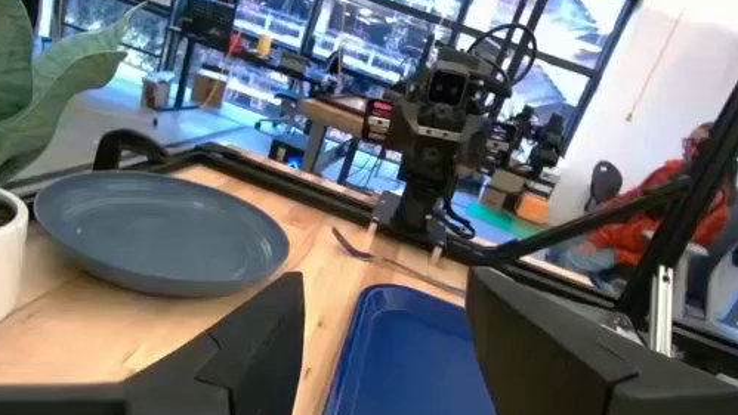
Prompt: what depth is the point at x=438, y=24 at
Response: approx. 3.98 meters

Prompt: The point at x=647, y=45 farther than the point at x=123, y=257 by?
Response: approx. 3.45 meters

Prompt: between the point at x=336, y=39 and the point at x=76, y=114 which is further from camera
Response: the point at x=336, y=39

